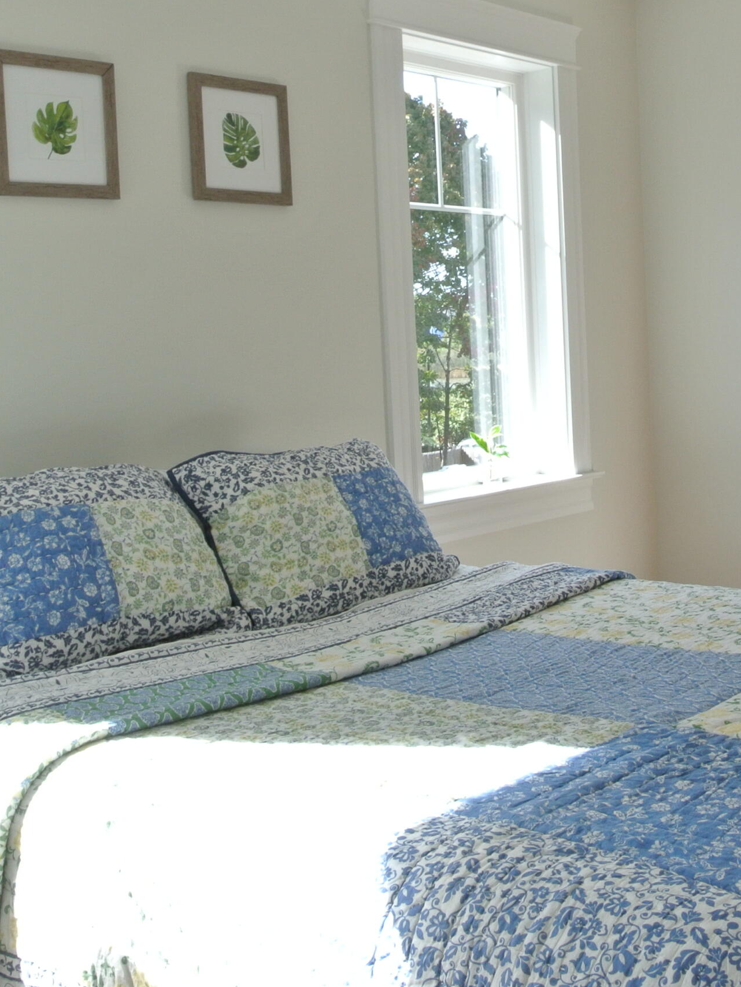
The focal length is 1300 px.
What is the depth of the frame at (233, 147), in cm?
318.6
